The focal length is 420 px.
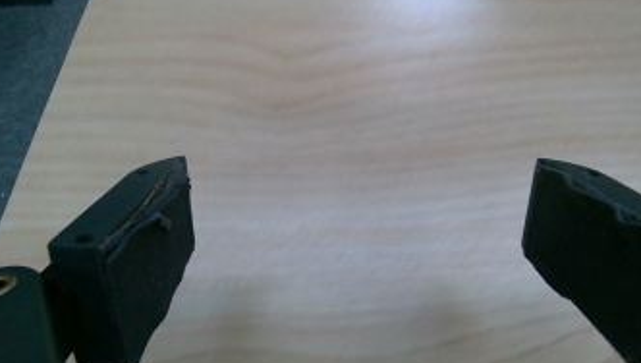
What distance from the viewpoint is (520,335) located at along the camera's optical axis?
0.117 meters

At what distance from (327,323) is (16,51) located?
1.215 meters

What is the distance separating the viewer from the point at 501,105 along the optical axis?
0.155 meters

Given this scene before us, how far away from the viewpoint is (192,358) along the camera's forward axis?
114 mm

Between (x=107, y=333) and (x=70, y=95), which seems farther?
(x=70, y=95)

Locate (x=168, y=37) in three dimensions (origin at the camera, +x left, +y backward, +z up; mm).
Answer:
(63, -172, 60)

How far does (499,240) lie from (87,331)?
0.368ft

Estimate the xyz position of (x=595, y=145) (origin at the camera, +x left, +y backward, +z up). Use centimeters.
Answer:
(-9.6, -14.6, 1.3)

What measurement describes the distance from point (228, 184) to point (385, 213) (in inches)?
2.06

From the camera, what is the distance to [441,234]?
0.430 feet

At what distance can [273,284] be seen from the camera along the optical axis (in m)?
0.124

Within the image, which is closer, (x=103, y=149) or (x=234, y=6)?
(x=103, y=149)

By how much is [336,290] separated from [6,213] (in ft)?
0.360

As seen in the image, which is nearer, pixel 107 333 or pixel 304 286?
pixel 107 333

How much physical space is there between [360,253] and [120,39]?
0.433 feet

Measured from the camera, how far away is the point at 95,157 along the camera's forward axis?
14.4 cm

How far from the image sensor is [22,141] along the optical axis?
879 mm

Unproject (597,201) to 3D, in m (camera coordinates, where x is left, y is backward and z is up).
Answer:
(-0.051, -0.077, -0.004)

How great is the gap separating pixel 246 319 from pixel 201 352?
14 millimetres

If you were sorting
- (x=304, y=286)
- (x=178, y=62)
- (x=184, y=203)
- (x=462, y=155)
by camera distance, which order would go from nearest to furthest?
(x=184, y=203) < (x=304, y=286) < (x=462, y=155) < (x=178, y=62)

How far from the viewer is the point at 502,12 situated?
17.8 centimetres

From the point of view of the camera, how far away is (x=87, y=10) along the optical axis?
0.180m

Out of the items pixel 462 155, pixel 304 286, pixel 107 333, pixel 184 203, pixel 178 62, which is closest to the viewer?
pixel 107 333
